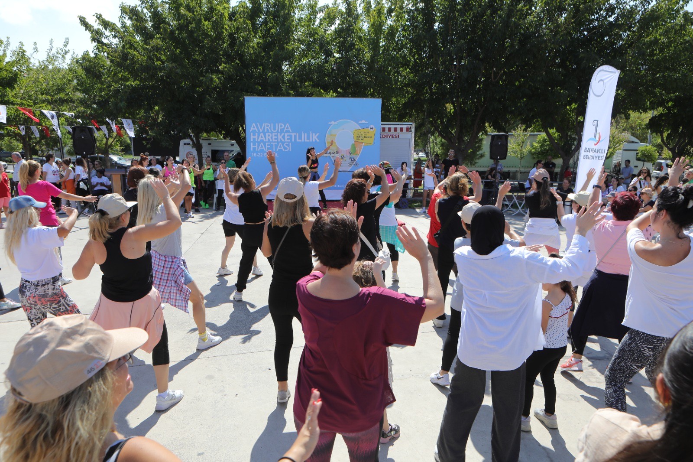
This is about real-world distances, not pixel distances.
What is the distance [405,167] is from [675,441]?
1239 cm

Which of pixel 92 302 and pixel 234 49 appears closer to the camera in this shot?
pixel 92 302

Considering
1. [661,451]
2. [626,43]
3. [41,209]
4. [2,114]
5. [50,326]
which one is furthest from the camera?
[626,43]

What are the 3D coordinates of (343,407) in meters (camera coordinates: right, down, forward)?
(-0.01, 0.81, 1.93)

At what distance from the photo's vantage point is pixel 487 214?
2.39 metres

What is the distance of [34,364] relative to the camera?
3.76 feet

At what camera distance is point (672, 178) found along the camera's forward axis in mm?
4188

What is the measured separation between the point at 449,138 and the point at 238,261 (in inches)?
564

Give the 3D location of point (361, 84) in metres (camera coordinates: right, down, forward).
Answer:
(0.64, -6.46, 18.53)

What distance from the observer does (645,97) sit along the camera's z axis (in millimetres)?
17578

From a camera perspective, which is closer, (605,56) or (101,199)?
(101,199)

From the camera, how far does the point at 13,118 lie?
58.8 ft

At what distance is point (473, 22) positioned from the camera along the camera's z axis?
1681 centimetres

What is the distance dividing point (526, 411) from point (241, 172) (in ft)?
12.9

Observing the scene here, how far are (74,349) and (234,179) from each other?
4515 mm

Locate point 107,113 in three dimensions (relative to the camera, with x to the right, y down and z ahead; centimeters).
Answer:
(-1013, -498, 1781)

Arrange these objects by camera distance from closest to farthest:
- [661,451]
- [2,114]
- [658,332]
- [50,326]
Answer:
[661,451] < [50,326] < [658,332] < [2,114]

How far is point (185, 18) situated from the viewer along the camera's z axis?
1627 centimetres

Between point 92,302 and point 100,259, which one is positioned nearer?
point 100,259

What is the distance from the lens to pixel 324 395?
1.96 meters

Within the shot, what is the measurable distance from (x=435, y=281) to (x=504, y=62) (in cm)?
1752

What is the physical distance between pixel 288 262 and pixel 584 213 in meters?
2.05

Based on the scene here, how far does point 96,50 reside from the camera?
1767 cm
